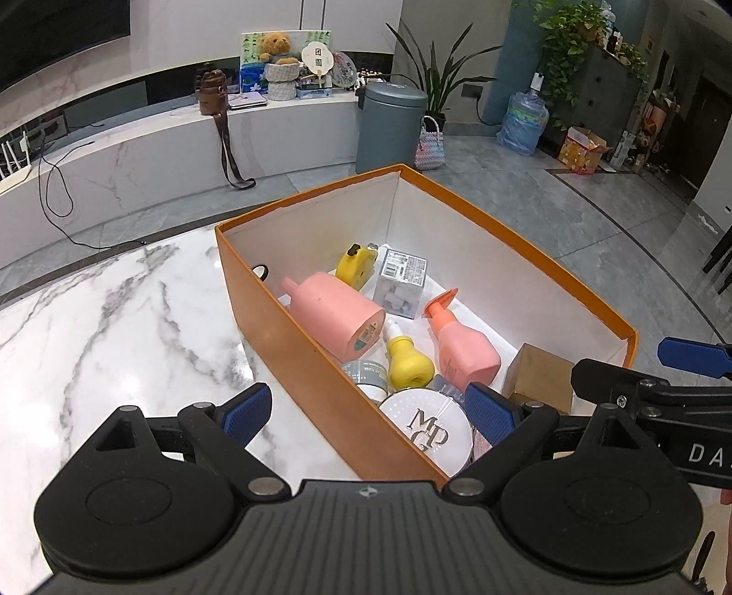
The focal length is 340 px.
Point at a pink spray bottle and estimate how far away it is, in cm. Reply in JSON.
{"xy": [462, 343], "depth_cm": 28.7}
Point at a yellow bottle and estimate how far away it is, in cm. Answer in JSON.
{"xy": [407, 362], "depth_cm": 28.0}
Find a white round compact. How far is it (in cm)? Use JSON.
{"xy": [428, 435], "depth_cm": 21.9}
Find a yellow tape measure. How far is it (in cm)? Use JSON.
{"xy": [357, 265], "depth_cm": 32.5}
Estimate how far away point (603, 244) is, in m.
1.341
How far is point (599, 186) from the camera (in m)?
1.900
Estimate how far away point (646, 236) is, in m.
1.539
